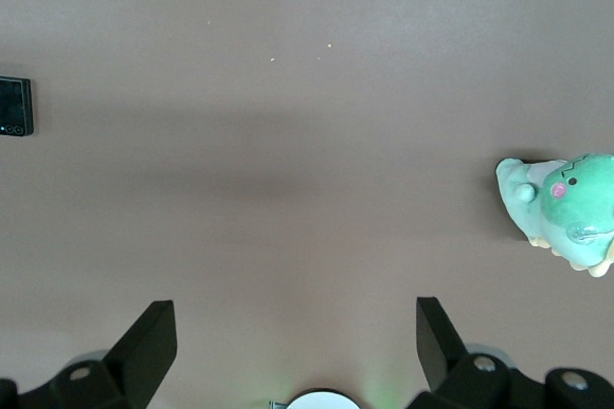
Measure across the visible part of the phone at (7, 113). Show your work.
Real span ≈ 8.5 cm
Edge pixels: (7, 77), (7, 135)
Span in the image = 135 - 77 = 58 px
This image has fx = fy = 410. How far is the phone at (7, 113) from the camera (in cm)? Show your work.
Distance = focal length · real span / span in the image = 410 · 8.5 / 58 = 60.1 cm
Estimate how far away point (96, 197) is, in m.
0.622
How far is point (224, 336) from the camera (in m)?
0.673
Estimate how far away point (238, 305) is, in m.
0.657
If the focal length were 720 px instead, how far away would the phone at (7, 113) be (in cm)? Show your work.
Distance = focal length · real span / span in the image = 720 · 8.5 / 58 = 105.5 cm
